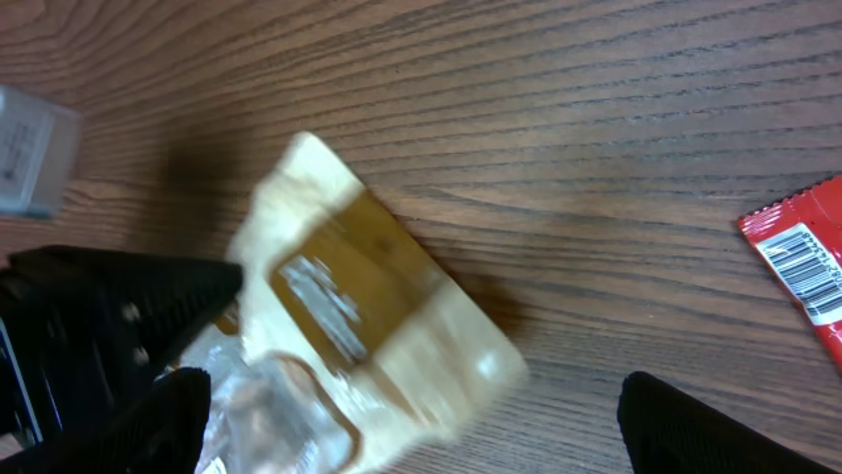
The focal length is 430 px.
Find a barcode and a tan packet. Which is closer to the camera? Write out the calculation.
Barcode: at (805, 265), depth ≈ 14.8 cm
Tan packet: at (358, 314), depth ≈ 21.4 cm
Depths: 14.8 < 21.4
Answer: barcode
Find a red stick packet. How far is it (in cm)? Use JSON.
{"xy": [793, 229], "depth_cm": 14.9}
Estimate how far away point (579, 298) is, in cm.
17.9
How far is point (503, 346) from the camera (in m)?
0.19
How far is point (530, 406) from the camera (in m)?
0.19
